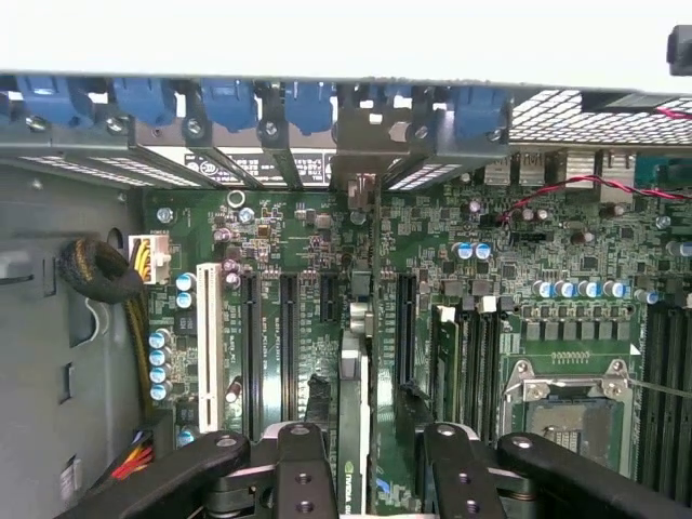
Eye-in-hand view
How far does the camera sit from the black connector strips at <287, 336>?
0.227 meters
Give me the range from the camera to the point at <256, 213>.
0.223 meters
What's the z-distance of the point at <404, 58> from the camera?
0.074 meters
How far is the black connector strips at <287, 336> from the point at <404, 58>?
0.176 meters
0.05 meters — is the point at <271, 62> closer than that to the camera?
no
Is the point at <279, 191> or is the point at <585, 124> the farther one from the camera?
the point at <279, 191>
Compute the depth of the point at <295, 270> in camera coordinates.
0.226 meters
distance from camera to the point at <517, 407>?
0.237 meters
